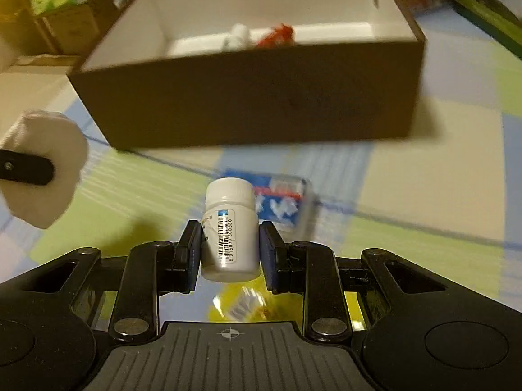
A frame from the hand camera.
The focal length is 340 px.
(1) If the left and right halves of the photo were swapped, would the part of the white cloth @ (x=53, y=136) end up in the left half?
Options: no | yes
Solution: no
(2) The left gripper takes the brown cardboard box @ (x=156, y=84) and the right gripper takes the small white bottle @ (x=229, y=258), both held across their width. Which gripper is closed further, right arm or left arm?
Options: right arm | left arm
Solution: right arm
(3) Would it be a mistake to say the small white bottle @ (x=229, y=258) is smaller than the brown cardboard box @ (x=156, y=84)?
Options: yes | no
Solution: no
